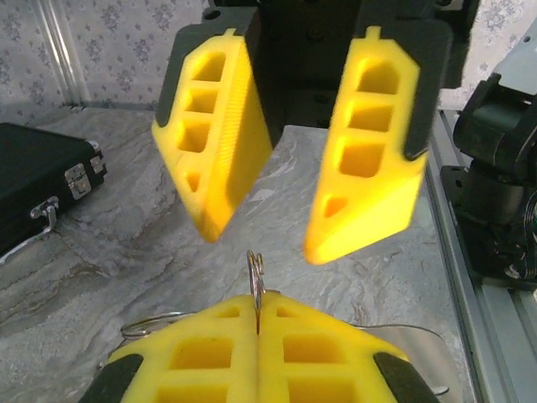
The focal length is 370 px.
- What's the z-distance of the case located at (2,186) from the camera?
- That's 397 millimeters.
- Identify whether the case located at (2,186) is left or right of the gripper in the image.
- Left, that's it.
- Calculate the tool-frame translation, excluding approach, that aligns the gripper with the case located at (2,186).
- Move the gripper 274 millimeters to the left and 108 millimeters down.
